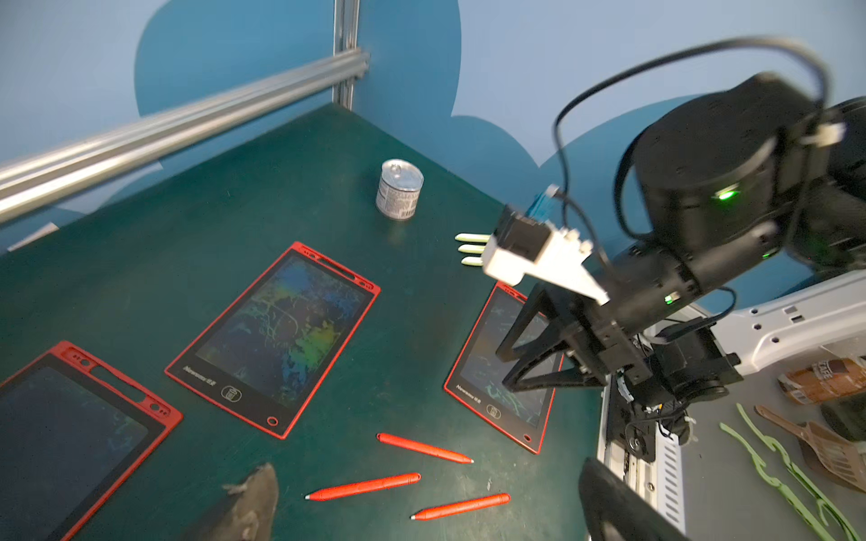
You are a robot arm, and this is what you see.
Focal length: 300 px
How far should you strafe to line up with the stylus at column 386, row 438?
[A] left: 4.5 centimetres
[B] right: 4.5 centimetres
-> [A] left: 4.5 centimetres
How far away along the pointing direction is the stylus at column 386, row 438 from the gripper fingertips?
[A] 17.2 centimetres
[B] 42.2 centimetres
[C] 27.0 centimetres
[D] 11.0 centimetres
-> [A] 17.2 centimetres
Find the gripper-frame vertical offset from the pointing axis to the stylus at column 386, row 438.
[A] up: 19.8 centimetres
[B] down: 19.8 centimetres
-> [B] down: 19.8 centimetres
